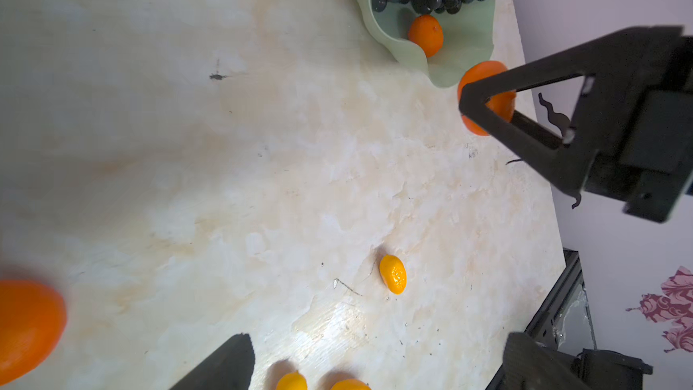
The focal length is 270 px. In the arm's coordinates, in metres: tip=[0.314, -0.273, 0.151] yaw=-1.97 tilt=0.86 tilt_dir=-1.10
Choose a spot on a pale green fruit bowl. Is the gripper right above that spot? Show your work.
Pale green fruit bowl: at (466, 27)
Going straight down, the gripper lands at: (263, 294)
Gap right in the picture ≈ 0.212 m
Gap up in the picture ≈ 0.282 m
Picture right, in the arm's axes = (cos(yaw), sin(yaw)) = (cos(-1.97), sin(-1.97)) = (-0.389, -0.921)
Picture up, in the arm's axes = (-sin(yaw), cos(yaw)) = (0.921, -0.389)
Move = gap right · picture right + gap up · picture up = 0.212 · (-0.389, -0.921) + 0.282 · (0.921, -0.389) = (0.177, -0.305) m
New position = tip + move = (0.314, -0.273) + (0.177, -0.305) = (0.491, -0.578) m
Length of the move = √(0.177² + (-0.305)²) = 0.353 m
Lined up (within 0.02 m)? 0.353 ≥ 0.02, so no
